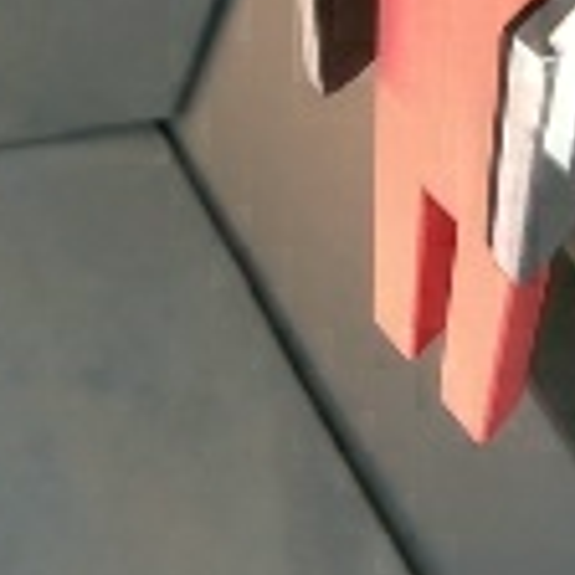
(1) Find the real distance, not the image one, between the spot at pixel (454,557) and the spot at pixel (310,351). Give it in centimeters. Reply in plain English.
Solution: Roughly 11 centimetres.
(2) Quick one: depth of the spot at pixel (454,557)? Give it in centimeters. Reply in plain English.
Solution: Approximately 38 centimetres.
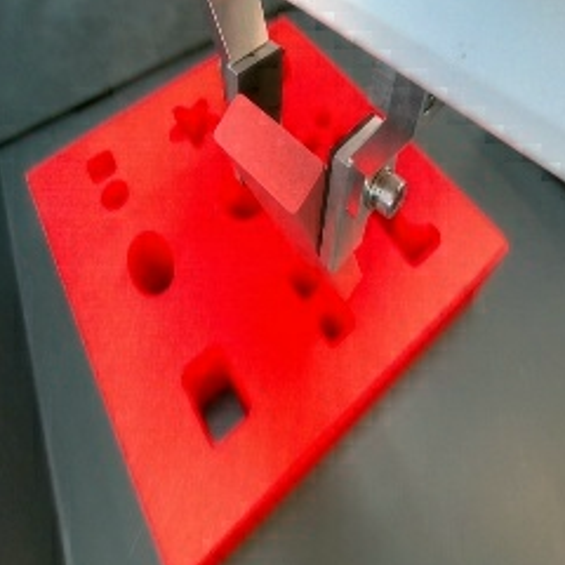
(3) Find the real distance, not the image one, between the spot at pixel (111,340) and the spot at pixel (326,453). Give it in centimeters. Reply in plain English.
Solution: Roughly 14 centimetres.
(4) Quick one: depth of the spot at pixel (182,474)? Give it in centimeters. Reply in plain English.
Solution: Approximately 18 centimetres.
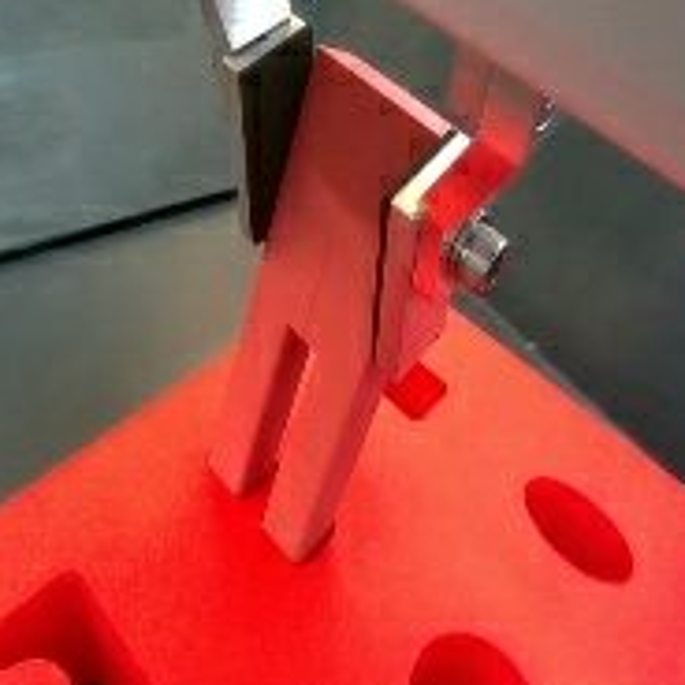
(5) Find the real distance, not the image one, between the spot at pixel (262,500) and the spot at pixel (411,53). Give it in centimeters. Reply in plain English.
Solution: Roughly 29 centimetres.
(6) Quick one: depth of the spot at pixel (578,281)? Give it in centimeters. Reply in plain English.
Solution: Approximately 32 centimetres.
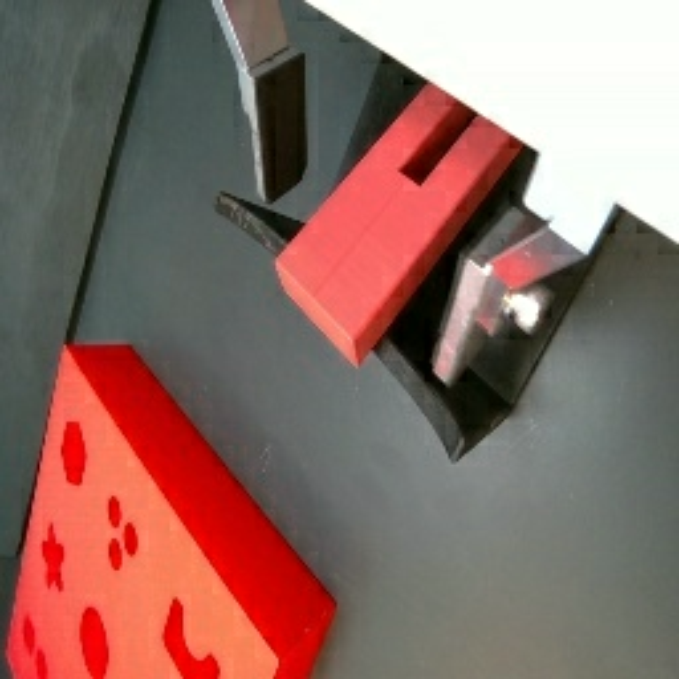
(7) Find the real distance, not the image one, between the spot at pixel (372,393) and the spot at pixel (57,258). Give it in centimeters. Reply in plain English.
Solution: Roughly 30 centimetres.
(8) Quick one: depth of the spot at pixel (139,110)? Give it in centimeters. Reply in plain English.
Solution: Approximately 33 centimetres.
